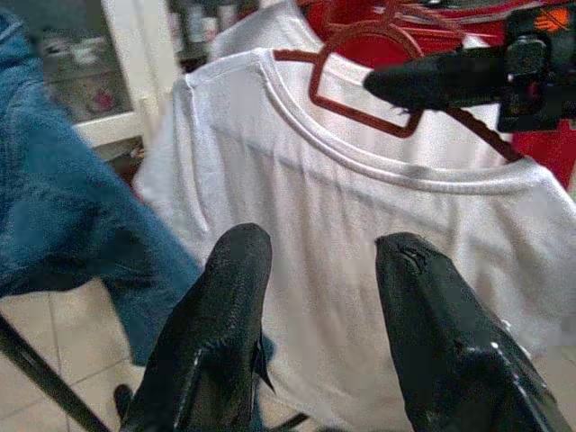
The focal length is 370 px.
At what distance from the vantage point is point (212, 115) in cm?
33.9

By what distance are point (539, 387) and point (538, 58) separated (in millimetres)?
178

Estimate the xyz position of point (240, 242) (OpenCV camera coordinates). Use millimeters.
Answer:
(-12, 6, 85)

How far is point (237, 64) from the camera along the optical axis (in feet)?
1.019

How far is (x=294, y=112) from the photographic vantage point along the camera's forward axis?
297 millimetres

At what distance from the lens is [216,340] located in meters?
0.061

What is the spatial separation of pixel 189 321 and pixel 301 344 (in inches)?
13.95

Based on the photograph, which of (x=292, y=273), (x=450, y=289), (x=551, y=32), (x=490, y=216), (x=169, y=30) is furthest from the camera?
(x=169, y=30)

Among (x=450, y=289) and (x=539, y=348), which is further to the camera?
(x=539, y=348)

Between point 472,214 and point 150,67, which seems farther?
point 150,67

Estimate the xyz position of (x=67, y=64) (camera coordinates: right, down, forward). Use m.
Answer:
(-0.514, -0.346, 0.837)

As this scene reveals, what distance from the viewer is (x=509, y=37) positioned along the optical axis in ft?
0.610

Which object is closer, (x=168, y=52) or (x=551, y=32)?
(x=551, y=32)

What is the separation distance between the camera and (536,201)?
232mm

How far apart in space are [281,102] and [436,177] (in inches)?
5.35

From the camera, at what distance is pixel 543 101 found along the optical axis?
18.6 cm

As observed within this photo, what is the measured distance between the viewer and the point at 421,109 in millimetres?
243

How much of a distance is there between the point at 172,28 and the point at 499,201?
2.939 ft

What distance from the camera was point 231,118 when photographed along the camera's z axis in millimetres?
331

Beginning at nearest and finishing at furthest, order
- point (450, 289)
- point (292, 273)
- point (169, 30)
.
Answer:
point (450, 289) → point (292, 273) → point (169, 30)

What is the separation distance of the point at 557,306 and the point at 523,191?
87 mm

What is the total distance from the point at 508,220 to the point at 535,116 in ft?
0.256

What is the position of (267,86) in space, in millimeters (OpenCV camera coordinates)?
(-19, -106, 302)
